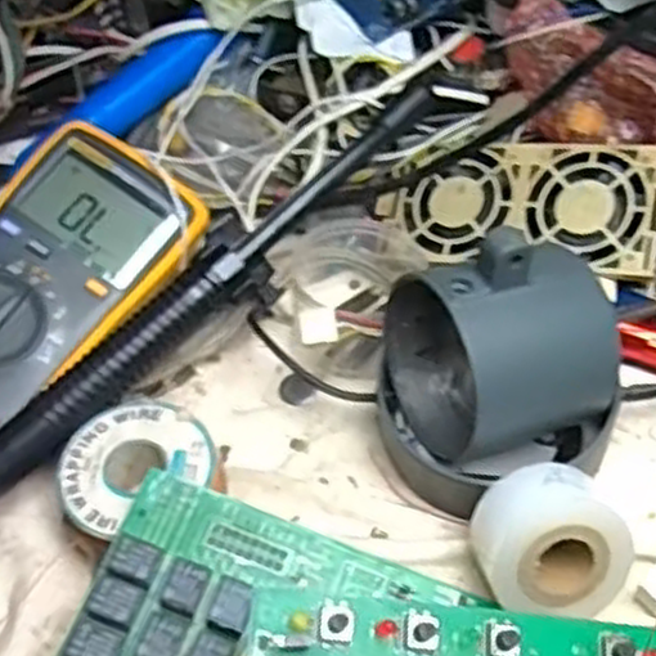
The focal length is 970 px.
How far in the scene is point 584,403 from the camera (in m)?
0.41

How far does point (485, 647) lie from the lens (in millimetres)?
332

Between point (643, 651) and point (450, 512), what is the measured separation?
0.12 metres

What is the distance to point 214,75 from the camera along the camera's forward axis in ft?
1.93

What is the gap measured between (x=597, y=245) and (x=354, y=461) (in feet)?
0.50

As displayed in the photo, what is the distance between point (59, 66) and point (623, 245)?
0.34m

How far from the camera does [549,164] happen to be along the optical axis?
0.48 m

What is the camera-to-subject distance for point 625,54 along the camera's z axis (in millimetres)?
460

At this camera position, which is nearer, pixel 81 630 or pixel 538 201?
pixel 81 630

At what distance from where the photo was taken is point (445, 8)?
0.55 metres

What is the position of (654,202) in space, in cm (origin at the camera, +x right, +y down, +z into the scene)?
(15.2, -5.8, 45.0)

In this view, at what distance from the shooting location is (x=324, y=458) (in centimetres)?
46.2

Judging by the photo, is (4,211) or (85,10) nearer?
(4,211)

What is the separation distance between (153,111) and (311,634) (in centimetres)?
35.2

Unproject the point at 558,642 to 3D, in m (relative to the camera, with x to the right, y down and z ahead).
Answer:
(0.082, 0.112, 0.339)

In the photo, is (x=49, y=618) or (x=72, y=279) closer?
(x=49, y=618)

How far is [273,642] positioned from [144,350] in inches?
6.97

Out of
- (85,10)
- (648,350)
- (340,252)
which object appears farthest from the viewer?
(85,10)

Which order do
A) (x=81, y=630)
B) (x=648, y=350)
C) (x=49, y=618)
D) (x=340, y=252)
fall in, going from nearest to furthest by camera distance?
1. (x=81, y=630)
2. (x=49, y=618)
3. (x=648, y=350)
4. (x=340, y=252)

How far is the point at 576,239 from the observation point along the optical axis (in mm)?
463

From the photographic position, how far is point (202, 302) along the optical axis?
0.46m

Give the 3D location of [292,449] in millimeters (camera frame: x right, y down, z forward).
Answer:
(-17, 58, 466)

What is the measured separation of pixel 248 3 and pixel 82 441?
0.905 feet
